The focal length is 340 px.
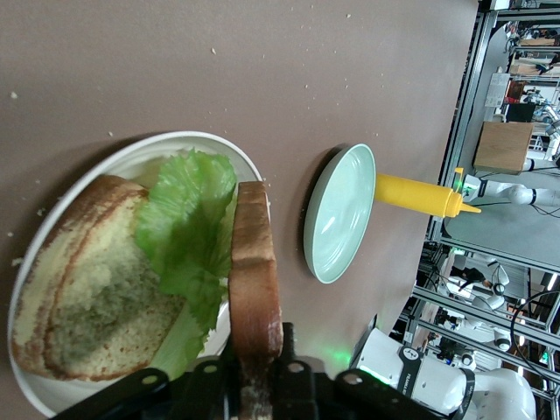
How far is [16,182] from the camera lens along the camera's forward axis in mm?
162

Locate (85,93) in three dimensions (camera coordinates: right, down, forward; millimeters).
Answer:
(-104, -63, 177)

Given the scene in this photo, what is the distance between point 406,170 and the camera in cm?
82.3

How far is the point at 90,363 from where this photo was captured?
0.579 ft

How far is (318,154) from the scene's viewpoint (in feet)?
1.36

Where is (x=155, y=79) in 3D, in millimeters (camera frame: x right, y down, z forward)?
(-79, -83, 208)

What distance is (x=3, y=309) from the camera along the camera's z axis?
17.1 cm

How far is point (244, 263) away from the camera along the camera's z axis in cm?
12.7

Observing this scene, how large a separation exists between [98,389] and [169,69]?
0.676 ft

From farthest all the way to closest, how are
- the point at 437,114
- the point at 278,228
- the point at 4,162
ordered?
the point at 437,114 > the point at 278,228 > the point at 4,162

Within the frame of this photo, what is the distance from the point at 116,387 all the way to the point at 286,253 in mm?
311

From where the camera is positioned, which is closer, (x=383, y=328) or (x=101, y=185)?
(x=101, y=185)

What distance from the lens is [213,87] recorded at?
0.25 meters

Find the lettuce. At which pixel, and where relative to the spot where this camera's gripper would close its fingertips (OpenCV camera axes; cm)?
(188, 229), offset (-4.3, -5.3, 2.6)

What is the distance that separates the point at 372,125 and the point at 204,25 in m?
0.38

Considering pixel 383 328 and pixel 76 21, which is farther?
pixel 383 328

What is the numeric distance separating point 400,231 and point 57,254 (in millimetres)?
913

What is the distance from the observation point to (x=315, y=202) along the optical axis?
407 mm
